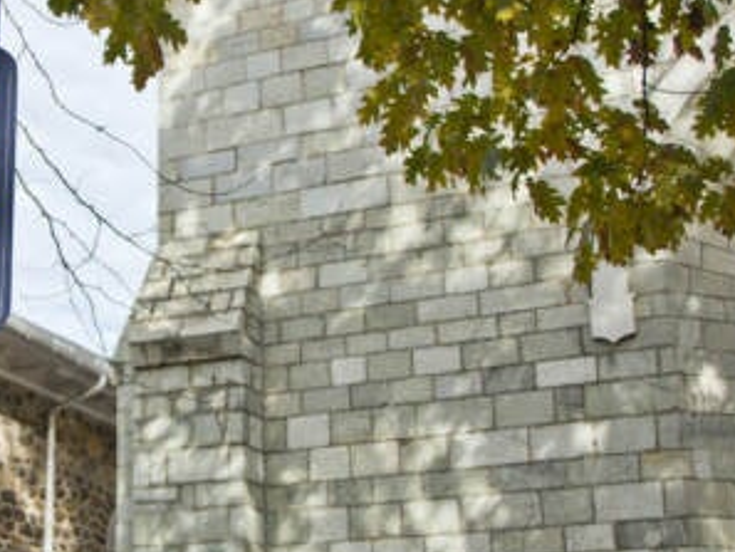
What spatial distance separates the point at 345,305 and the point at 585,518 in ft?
8.75

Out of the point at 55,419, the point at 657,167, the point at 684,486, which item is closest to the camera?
the point at 657,167

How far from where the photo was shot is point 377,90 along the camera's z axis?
7901mm

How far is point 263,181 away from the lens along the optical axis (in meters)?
12.8

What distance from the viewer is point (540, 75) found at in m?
7.69

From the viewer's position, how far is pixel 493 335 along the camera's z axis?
11.7 m

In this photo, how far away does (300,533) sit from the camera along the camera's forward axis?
11846mm

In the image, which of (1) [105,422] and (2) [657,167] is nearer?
(2) [657,167]

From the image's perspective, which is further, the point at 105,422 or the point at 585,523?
the point at 105,422

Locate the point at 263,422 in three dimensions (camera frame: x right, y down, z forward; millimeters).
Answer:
(-878, 1230, 12174)

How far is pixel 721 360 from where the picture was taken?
36.8 feet

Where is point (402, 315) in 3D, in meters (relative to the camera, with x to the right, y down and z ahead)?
(0.27, 0.33, 12.01)

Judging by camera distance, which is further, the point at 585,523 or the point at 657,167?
the point at 585,523

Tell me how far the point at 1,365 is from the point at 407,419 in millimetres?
7631

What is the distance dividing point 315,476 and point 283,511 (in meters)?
0.40

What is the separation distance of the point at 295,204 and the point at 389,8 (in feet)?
17.8

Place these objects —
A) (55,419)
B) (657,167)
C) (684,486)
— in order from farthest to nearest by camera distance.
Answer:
1. (55,419)
2. (684,486)
3. (657,167)

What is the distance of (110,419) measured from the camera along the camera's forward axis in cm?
1979

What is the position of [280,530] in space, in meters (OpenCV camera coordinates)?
(-0.72, 2.10, 11.93)

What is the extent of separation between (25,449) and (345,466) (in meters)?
7.58

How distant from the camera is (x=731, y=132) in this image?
7.10 m

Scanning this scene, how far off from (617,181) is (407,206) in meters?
4.66

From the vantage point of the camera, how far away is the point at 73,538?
18.7m
